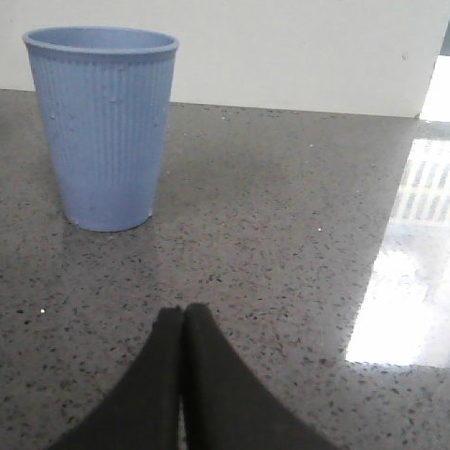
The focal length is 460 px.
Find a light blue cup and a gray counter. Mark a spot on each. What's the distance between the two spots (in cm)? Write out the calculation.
Light blue cup: at (104, 127), depth ≈ 23.6 cm
Gray counter: at (277, 244), depth ≈ 27.8 cm
Offset across the image ≈ 11.6 cm
Depth offset = 27.8 − 23.6 = 4.2 cm
Distance = √(offset across the image² + depth offset²) = √(11.6² + 4.2²) = 12.3 cm
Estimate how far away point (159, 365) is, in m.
0.084
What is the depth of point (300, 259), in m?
0.265
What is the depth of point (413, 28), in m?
0.489
